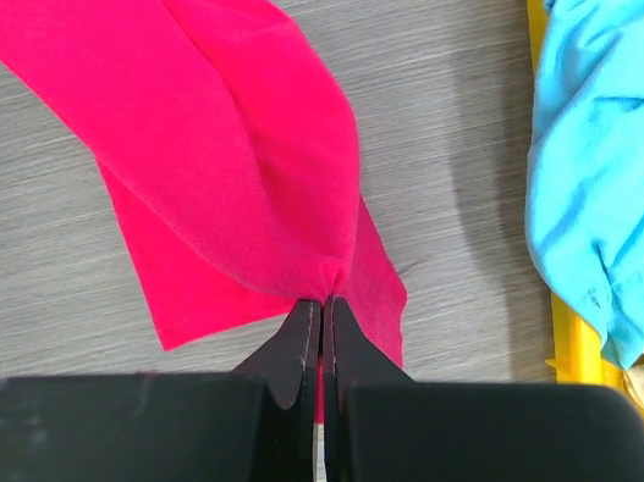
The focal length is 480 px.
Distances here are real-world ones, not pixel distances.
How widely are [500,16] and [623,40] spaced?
0.418ft

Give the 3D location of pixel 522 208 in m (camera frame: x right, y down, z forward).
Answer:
(0.132, -0.022, 0.313)

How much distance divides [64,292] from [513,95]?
326 mm

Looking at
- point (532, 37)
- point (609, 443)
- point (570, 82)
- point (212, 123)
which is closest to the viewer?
point (609, 443)

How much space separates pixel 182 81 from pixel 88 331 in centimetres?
17.4

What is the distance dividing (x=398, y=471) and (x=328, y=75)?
28.3 cm

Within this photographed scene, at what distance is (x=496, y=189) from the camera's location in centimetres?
31.3

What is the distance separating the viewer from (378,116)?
1.040 feet

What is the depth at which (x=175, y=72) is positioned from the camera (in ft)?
0.922

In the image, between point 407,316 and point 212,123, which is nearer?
point 212,123

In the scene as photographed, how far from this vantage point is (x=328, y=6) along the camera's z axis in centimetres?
32.0

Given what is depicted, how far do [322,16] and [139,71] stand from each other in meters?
0.124

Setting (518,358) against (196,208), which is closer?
(196,208)

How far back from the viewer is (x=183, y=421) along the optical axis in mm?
33

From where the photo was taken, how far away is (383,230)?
0.315m

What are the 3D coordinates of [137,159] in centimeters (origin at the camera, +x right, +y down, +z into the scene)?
(-9.9, -4.4, 25.9)

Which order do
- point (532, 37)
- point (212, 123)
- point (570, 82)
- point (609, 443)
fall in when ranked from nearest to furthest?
point (609, 443)
point (570, 82)
point (212, 123)
point (532, 37)

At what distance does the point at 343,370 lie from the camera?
8.8cm

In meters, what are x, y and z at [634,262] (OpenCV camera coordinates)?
(0.158, 0.011, 0.236)

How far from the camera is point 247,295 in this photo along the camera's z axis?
313 millimetres

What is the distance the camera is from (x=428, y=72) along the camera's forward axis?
31.7 cm

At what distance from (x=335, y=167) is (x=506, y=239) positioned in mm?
130

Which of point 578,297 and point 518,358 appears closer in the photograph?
point 578,297
